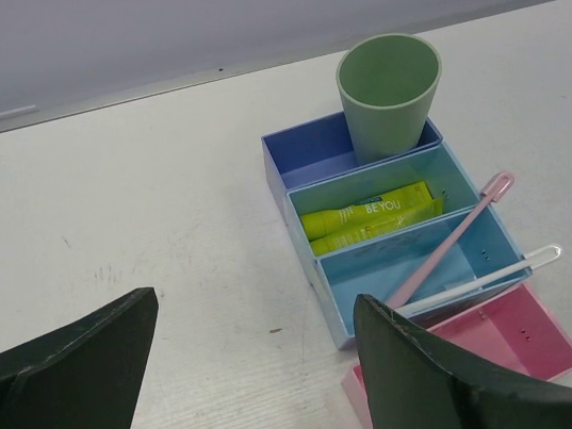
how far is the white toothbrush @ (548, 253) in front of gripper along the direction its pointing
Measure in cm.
13.6
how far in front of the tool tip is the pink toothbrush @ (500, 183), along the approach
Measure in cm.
20.0
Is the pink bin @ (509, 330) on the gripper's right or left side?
right
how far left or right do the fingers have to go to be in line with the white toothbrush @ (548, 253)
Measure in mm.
right: 232
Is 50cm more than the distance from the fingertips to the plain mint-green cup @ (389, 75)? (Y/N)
Y
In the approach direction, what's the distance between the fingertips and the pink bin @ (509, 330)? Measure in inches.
4.3
